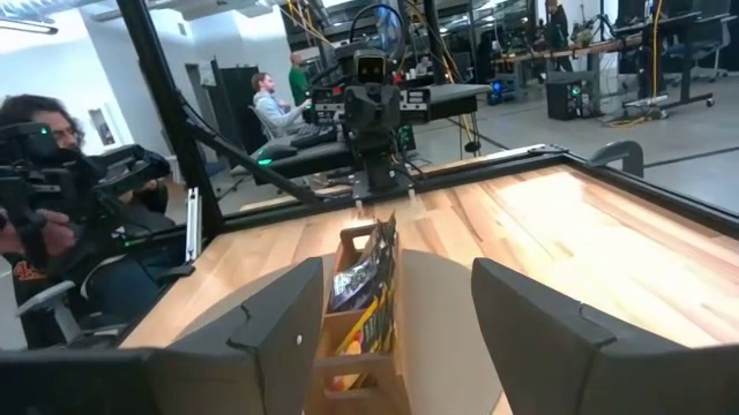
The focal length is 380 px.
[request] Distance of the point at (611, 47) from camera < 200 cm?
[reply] No
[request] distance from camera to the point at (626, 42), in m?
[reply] 4.300
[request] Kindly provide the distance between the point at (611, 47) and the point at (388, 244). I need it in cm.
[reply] 539.1
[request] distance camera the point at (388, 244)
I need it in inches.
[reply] 15.4
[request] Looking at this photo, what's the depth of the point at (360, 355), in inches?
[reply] 10.2
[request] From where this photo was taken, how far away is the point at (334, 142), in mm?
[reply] 1153
